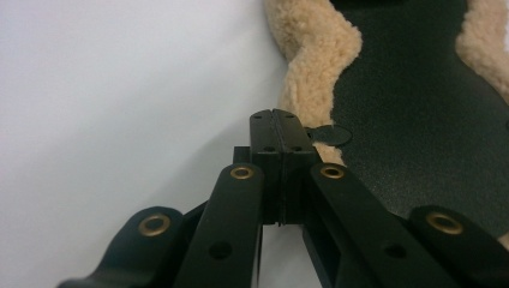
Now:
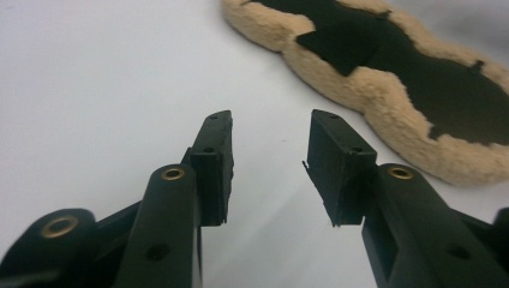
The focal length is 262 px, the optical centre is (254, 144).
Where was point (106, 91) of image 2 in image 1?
[108, 41]
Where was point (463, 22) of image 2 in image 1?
out of view
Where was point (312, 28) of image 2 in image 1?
out of view
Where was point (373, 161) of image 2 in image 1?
on the gripper
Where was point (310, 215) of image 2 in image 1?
hidden
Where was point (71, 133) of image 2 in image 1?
[64, 108]
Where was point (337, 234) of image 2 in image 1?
hidden
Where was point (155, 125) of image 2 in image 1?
[184, 98]
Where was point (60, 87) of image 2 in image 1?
[39, 31]
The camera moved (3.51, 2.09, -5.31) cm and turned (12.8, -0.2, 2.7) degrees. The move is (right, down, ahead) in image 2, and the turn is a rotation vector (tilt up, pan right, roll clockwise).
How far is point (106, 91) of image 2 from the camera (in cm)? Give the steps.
Match in image 1: (108, 41)
Lens distortion: small
Corrected for the turn = (108, 41) rotated by (-12.8, 0.2, -2.7) degrees = (114, 111)
Parallax in y = 111 - 91 = 20 px
Pixels from centre = 111 - 144 = -33 px
Depth = (focal length * move down - pixels from centre * move ahead) / parallax = (262 * 2.09 - (-33) * (-5.31)) / 20 = (547.58 - 175.23) / 20 = 372.35 / 20 = 18.6 cm
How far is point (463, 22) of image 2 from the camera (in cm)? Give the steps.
Match in image 1: out of view, so can't triangulate
Estimated depth: about 30.9 cm
